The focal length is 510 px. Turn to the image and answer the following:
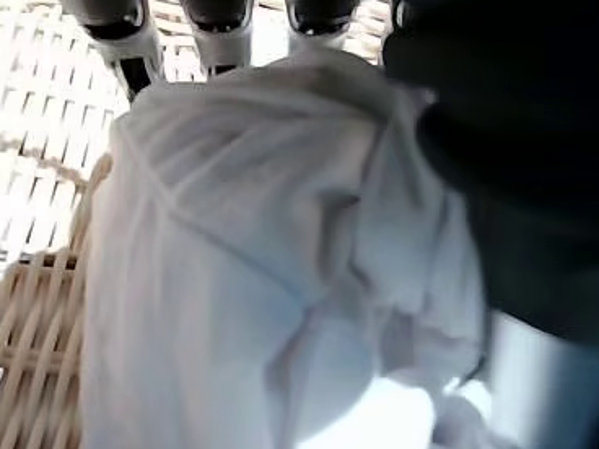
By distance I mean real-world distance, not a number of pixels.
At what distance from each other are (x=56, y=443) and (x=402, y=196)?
0.11m

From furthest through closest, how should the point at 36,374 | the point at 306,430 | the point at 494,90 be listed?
the point at 36,374, the point at 306,430, the point at 494,90

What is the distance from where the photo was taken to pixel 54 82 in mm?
192

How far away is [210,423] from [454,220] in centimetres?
5.0

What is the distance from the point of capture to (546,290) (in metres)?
0.07

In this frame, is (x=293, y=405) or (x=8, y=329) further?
(x=8, y=329)

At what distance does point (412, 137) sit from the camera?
8.8 centimetres

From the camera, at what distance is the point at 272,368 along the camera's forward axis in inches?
3.44

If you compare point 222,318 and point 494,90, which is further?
point 222,318

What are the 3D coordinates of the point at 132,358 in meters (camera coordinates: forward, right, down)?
(0.089, -0.031, 0.024)

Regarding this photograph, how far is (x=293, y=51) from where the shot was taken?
0.12 metres

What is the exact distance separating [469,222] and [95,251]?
0.247 ft

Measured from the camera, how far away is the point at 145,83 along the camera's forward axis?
4.59 inches

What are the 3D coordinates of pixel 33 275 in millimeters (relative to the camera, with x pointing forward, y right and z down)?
(156, -86, 16)

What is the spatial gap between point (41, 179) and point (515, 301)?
0.519ft

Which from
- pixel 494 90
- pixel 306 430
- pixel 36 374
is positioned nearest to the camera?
pixel 494 90

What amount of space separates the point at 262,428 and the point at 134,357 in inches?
1.06

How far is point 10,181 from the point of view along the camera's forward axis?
0.556 ft

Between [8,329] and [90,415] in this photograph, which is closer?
[90,415]

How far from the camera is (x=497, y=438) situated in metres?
0.09

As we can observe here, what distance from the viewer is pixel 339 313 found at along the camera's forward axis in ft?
0.31

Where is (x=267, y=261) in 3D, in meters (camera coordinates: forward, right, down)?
(0.091, -0.006, 0.007)

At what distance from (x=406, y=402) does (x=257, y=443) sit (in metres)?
0.03
